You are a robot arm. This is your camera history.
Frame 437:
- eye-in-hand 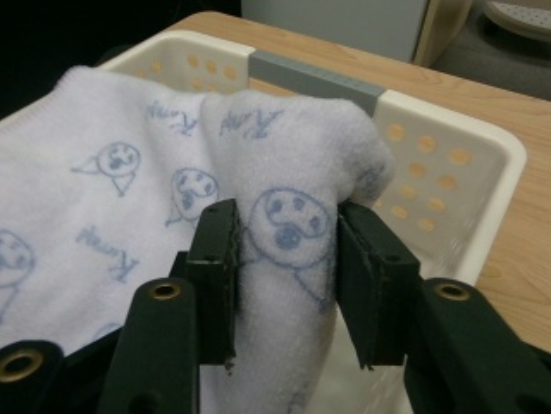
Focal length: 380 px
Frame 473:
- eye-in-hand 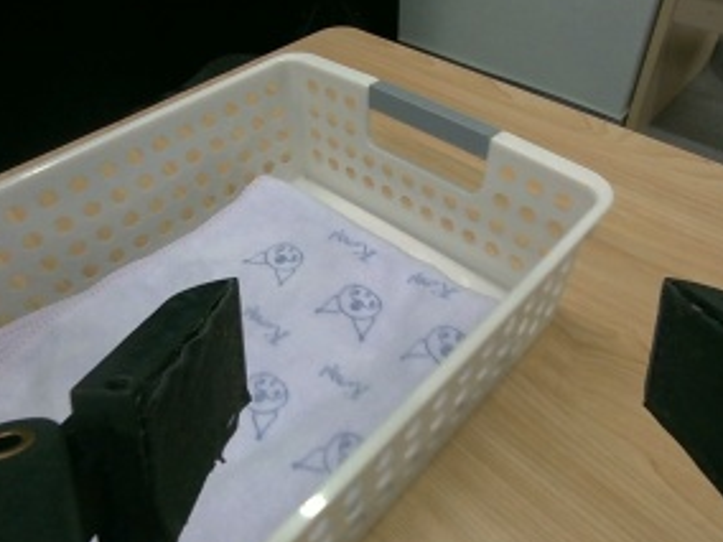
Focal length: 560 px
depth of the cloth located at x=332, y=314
25.2 cm
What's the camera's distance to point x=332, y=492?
14.5 cm
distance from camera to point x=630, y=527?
20.7 cm
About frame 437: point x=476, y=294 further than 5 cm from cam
Yes
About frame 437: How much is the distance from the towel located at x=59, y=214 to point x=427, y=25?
132.8 cm
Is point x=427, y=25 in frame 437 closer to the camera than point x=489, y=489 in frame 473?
No
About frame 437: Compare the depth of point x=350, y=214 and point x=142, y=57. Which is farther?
Point x=142, y=57
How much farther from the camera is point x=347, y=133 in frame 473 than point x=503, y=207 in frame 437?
18.9 cm
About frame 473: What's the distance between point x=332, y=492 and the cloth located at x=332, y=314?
11.4 cm
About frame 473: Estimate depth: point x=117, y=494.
6.7 cm
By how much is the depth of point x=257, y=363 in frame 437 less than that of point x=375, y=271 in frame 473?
17.6 cm
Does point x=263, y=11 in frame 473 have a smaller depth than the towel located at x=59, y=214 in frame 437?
No
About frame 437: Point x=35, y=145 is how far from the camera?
14.3 cm
